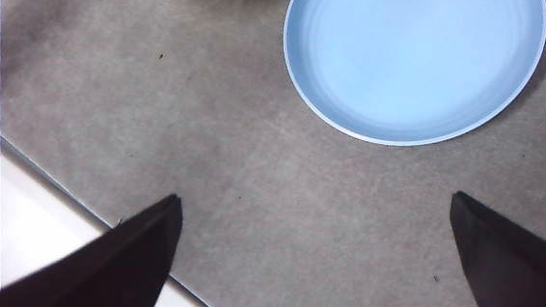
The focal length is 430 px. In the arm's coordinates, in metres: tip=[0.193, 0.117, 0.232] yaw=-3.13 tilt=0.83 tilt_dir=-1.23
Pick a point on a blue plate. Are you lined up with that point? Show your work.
Blue plate: at (415, 36)
Going straight down, the gripper lands at: (411, 257)
Offset right in the image ≈ 0.016 m
Offset up in the image ≈ 0.169 m
Image right, in the arm's axes = (cos(yaw), sin(yaw)) = (cos(-3.13), sin(-3.13)) = (-1.000, -0.012)
Image up, in the arm's axes = (-sin(yaw), cos(yaw)) = (0.012, -1.000)
Move = offset right × image right + offset up × image up = 0.016 × (-1.000, -0.012) + 0.169 × (0.012, -1.000) = (-0.014, -0.169) m
Goal = tip + move = (0.193, 0.117) + (-0.014, -0.169) = (0.179, -0.052) m
Distance to move = √((-0.014)² + (-0.169)²) = 0.170 m
Lined up (within 0.02 m)? 0.170 ≥ 0.02, so no
